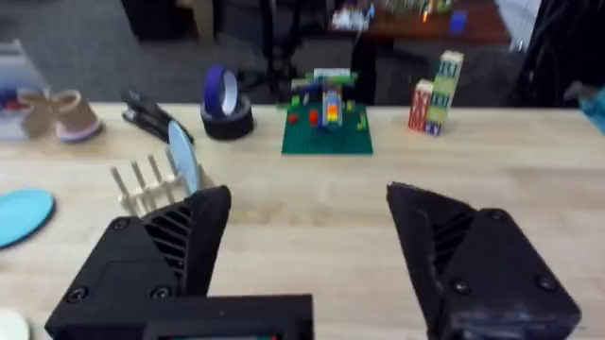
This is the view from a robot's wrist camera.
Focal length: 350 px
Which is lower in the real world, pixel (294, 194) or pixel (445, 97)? pixel (294, 194)
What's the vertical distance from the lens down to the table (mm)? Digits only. 390
